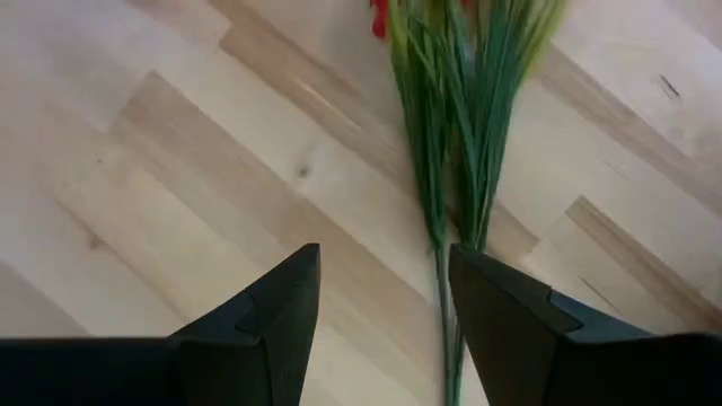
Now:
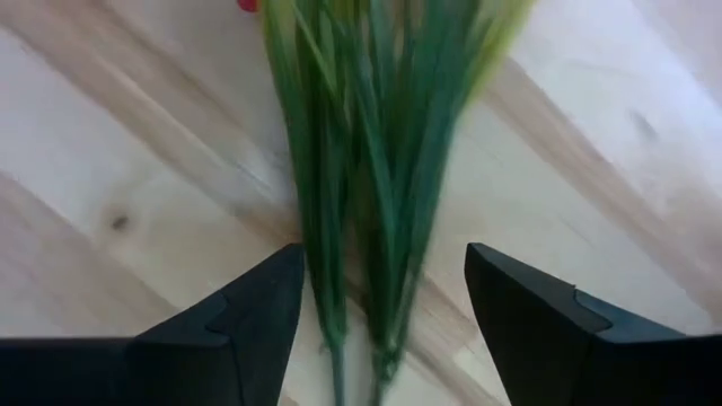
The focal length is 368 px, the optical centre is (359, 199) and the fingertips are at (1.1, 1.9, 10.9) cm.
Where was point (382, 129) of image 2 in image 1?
[466, 101]
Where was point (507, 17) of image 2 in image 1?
[549, 17]
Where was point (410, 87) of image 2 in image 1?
[482, 74]
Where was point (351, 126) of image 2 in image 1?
[444, 101]
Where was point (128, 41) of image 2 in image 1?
[303, 61]
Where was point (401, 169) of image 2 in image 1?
[480, 128]
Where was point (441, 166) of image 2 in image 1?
[506, 124]
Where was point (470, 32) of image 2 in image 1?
[522, 33]
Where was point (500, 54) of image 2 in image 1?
[544, 44]
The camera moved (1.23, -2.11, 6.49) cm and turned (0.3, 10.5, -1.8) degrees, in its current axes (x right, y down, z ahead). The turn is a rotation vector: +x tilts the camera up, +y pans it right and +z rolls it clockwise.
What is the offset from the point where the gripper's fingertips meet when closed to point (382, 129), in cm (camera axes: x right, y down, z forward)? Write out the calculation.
Same point in image 1: (466, 101)
Lens distortion: small
Without the rotation = (466, 101) rotated by (-0.3, -10.5, 1.8) degrees = (399, 109)
Parallax in y = 109 − 129 = -20 px
Pixels from centre = 109 − 199 = -90 px
Depth = (focal length × move down − pixels from centre × move ahead) ÷ parallax = (368 × (-2.11) − (-90) × 6.49) ÷ (-20) = (-776.48 − (-584.1)) ÷ (-20) = -192.38 ÷ (-20) = 9.6 cm
Right of the camera = (x − centre x) × depth ÷ focal length = (382 − 359) × 9.6 ÷ 368 = 0.6 cm
Down from the camera = (y − centre y) × depth ÷ focal length = (129 − 199) × 9.6 ÷ 368 = -1.8 cm
From the fingertips = (right, down, depth) − fingertips = (0.6, -1.8, 9.6) − (1.1, 1.9, 10.9) = (-0.5, -3.7, -1.3) cm
If I closed now, would that point be between the fingertips? no
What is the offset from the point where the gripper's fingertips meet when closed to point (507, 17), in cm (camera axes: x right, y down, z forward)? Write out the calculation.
Same point in image 1: (549, 17)
Lens distortion: small, but the parallax is too slight for a reliable depth
Estimated depth ≈ 11.1 cm
Right of the camera = (x − centre x) × depth ÷ focal length = (507 − 359) × 11.1 ÷ 368 = 4.5 cm
Down from the camera = (y − centre y) × depth ÷ focal length = (17 − 199) × 11.1 ÷ 368 = -5.5 cm
From the fingertips = (right, down, depth) − fingertips = (4.5, -5.5, 11.1) − (1.1, 1.9, 10.9) = (3.4, -7.4, 0.2) cm
If I closed now, would that point be between the fingertips? no
